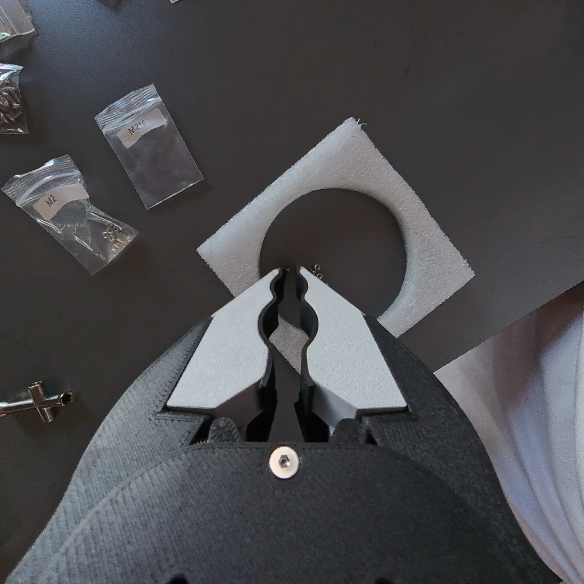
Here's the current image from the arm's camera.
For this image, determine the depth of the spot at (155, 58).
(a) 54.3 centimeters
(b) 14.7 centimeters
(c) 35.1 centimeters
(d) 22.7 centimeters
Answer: (b)
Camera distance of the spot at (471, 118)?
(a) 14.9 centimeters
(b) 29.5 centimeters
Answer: (a)
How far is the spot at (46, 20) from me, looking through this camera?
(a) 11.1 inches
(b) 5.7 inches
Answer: (b)
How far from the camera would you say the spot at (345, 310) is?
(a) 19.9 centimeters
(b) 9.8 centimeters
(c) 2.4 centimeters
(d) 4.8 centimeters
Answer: (b)
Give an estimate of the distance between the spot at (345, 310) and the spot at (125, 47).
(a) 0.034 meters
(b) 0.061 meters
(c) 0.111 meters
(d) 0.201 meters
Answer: (d)
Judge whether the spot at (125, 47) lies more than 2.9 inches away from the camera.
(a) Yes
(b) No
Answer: (a)
